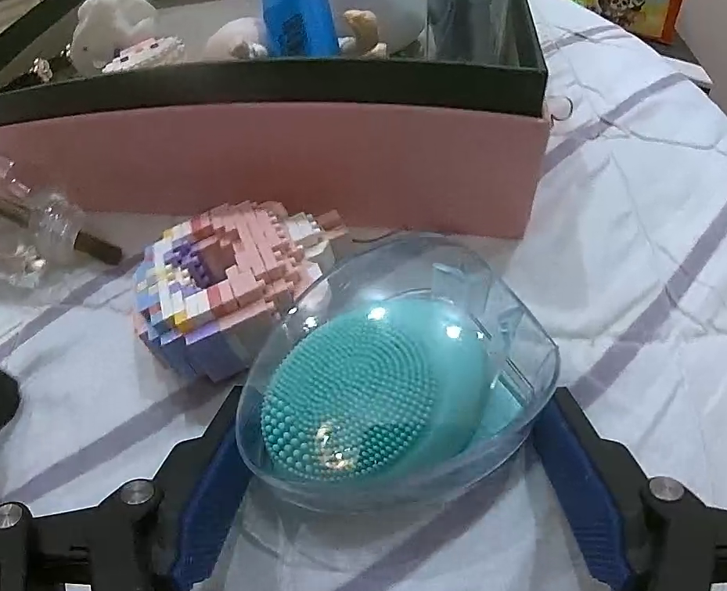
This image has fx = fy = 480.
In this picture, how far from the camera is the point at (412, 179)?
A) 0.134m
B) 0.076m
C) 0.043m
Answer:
A) 0.134m
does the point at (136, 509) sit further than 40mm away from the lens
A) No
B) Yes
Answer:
B) Yes
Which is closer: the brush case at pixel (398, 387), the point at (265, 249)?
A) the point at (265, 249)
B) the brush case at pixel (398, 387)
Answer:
B) the brush case at pixel (398, 387)
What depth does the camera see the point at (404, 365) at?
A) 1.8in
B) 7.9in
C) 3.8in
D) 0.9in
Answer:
C) 3.8in
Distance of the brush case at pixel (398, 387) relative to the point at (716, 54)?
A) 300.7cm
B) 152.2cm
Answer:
B) 152.2cm
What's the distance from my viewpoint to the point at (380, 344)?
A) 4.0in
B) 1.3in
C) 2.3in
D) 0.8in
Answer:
A) 4.0in
